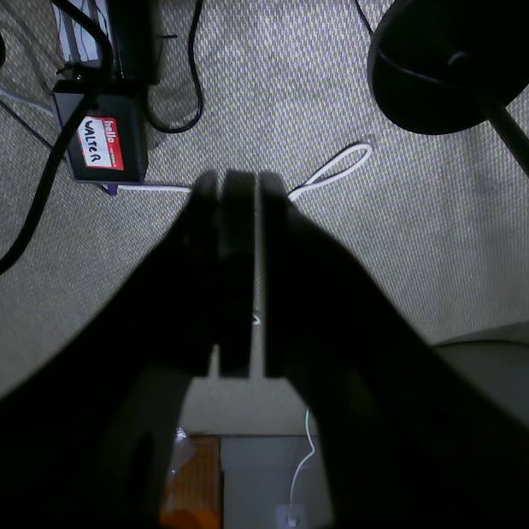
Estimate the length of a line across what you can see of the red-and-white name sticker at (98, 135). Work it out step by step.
True span ~ 7.0 cm
Opposite edges: (96, 116), (103, 168)
Span in the image = sqrt((103 - 96)**2 + (168 - 116)**2) = 52 px
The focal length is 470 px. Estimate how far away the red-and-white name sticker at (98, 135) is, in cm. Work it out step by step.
Distance = focal length * true span / span in the image = 470 * 7.0 / 52 = 63.3 cm
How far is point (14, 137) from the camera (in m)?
0.673
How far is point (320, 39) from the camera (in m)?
0.583
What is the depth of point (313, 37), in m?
0.579
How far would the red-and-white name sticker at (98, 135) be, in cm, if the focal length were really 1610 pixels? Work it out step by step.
Distance = focal length * true span / span in the image = 1610 * 7.0 / 52 = 216.7 cm
